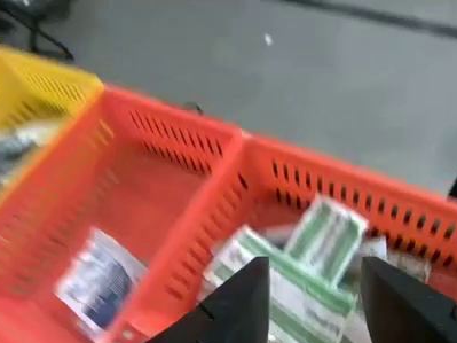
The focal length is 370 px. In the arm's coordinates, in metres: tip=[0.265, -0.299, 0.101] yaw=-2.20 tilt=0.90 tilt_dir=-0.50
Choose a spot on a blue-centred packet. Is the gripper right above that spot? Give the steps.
Blue-centred packet: pixel (96, 275)
Going straight down, the gripper lands at: (332, 323)
Gap right in the image: about -0.138 m
Gap up in the image: about 0.037 m
Image right, in the arm's axes = (cos(yaw), sin(yaw)) = (cos(-2.20), sin(-2.20)) = (-0.589, -0.808)
Image up, in the arm's axes = (-sin(yaw), cos(yaw)) = (0.808, -0.589)
Move = gap right * image right + gap up * image up = -0.138 * (-0.589, -0.808) + 0.037 * (0.808, -0.589) = (0.111, 0.090) m
New position = tip + move = (0.265, -0.299) + (0.111, 0.090) = (0.376, -0.209) m
Length of the move = sqrt(0.111^2 + 0.090^2) = 0.143 m
Lined up (within 0.02 m)? 0.143 >= 0.02, so no
